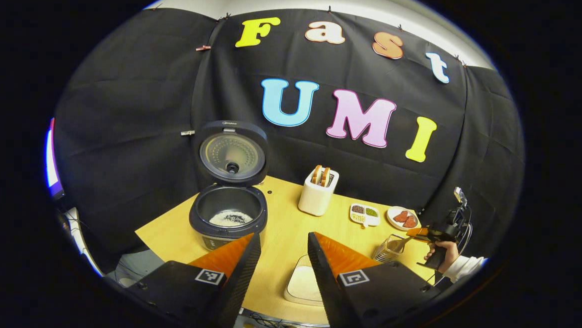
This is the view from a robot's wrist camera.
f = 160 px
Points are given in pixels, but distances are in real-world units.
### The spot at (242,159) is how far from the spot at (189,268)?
0.437 m

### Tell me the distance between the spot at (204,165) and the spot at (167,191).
0.702 m

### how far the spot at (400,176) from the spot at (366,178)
0.231 m

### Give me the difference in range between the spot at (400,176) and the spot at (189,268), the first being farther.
0.767 m

